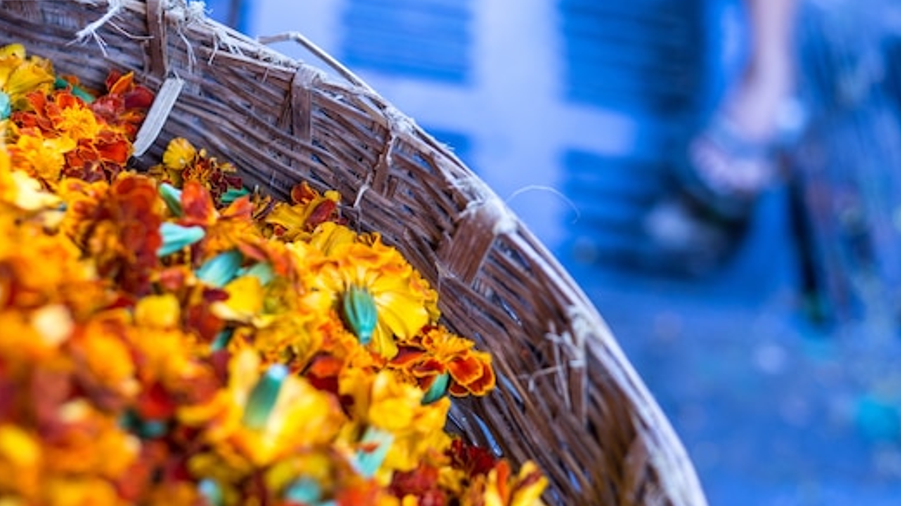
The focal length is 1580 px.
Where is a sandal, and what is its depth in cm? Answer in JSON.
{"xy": [714, 196], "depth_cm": 161.5}
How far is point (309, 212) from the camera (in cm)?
103.4
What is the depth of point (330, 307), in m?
0.98
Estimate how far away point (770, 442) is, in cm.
153.3
